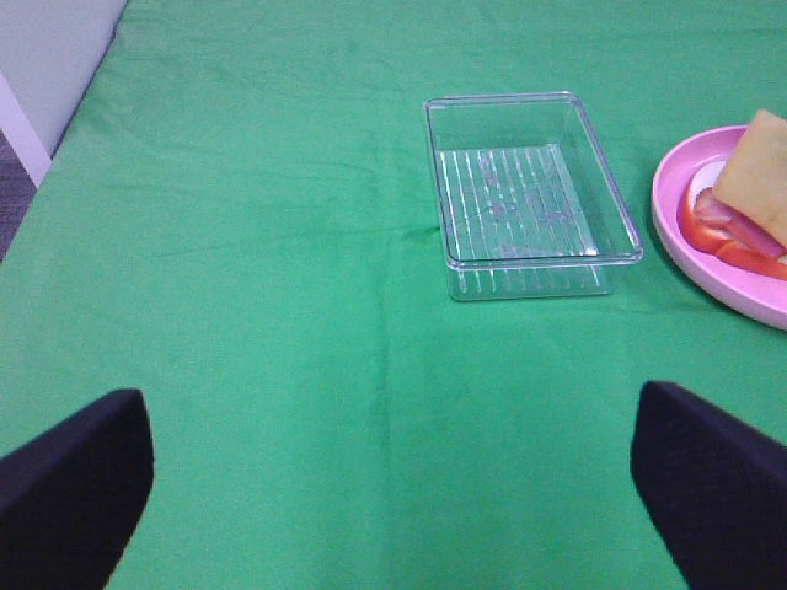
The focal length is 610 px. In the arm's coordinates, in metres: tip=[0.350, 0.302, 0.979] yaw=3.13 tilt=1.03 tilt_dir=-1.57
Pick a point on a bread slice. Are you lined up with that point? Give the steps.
Bread slice: at (750, 184)
Where the gripper would land if lowered straight down: below the picture
Gap right in the picture ≈ 0.256 m
Gap up in the picture ≈ 0.263 m
Picture right, in the arm's axes = (cos(yaw), sin(yaw)) = (cos(3.13), sin(3.13)) = (-1.000, 0.012)
Picture up, in the arm's axes = (-sin(yaw), cos(yaw)) = (-0.012, -1.000)
Move = gap right * picture right + gap up * picture up = 0.256 * (-1.000, 0.012) + 0.263 * (-0.012, -1.000) = (-0.259, -0.260) m
New position = tip + move = (0.350, 0.302) + (-0.259, -0.260) = (0.091, 0.042) m
Distance to move = sqrt((-0.259)^2 + (-0.260)^2) = 0.367 m
Lined up (within 0.02 m)? 0.367 >= 0.02, so no
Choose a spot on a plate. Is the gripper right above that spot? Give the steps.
Plate: at (758, 295)
Where the gripper would land if lowered straight down: below the picture
Gap right in the picture ≈ 0.265 m
Gap up in the picture ≈ 0.205 m
Picture right, in the arm's axes = (cos(yaw), sin(yaw)) = (cos(3.13), sin(3.13)) = (-1.000, 0.012)
Picture up, in the arm's axes = (-sin(yaw), cos(yaw)) = (-0.012, -1.000)
Move = gap right * picture right + gap up * picture up = 0.265 * (-1.000, 0.012) + 0.205 * (-0.012, -1.000) = (-0.267, -0.202) m
New position = tip + move = (0.350, 0.302) + (-0.267, -0.202) = (0.083, 0.100) m
Distance to move = sqrt((-0.267)^2 + (-0.202)^2) = 0.335 m
Lined up (within 0.02 m)? 0.335 >= 0.02, so no
